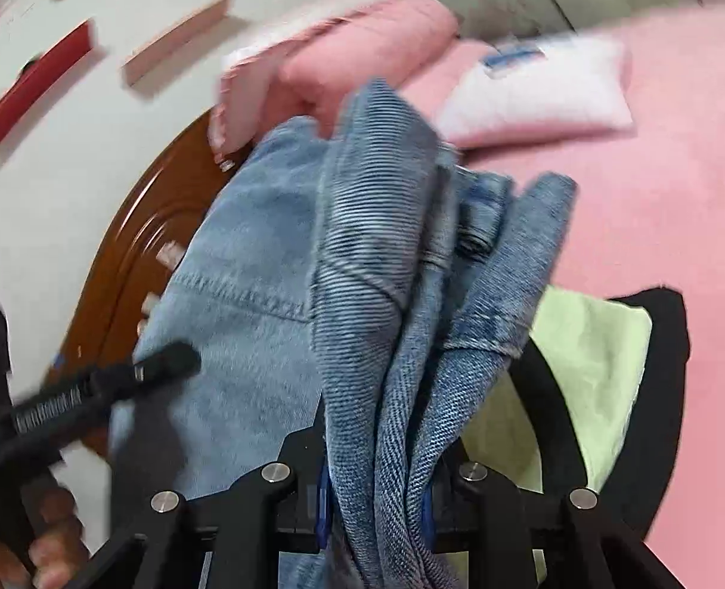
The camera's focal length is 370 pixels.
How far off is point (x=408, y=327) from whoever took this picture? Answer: 8.4cm
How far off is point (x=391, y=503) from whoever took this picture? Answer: 7.3cm
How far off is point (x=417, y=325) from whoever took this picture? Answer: 8.4cm
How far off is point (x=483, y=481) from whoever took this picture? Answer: 7.1cm
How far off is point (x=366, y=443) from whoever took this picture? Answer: 7.6cm
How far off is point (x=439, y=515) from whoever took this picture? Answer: 6.6cm
